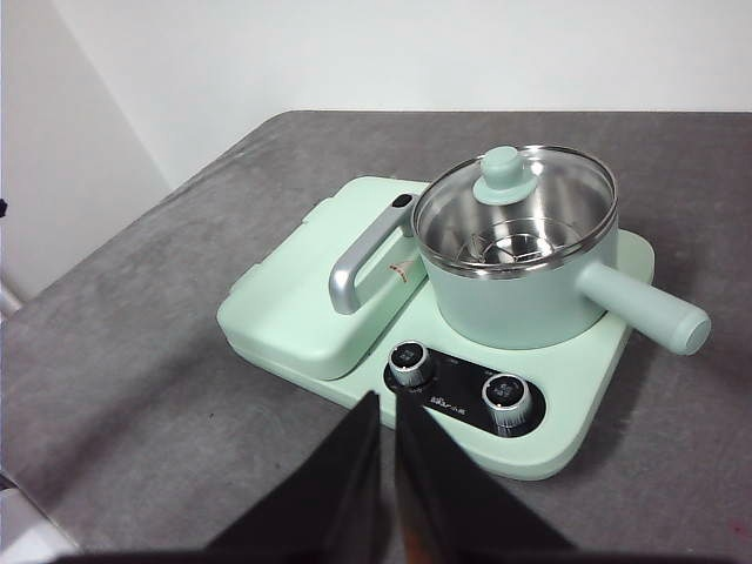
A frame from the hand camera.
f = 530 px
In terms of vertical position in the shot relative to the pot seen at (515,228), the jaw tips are further down.
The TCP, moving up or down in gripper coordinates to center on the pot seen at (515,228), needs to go 4.7 centimetres down.
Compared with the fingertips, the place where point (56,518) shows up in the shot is lower.
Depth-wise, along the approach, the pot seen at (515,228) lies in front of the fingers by 32.2 centimetres.
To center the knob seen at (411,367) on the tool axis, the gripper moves 2.0 centimetres right and 14.1 centimetres down.
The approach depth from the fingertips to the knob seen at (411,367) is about 25.7 centimetres.
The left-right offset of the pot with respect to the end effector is 10.8 centimetres right.
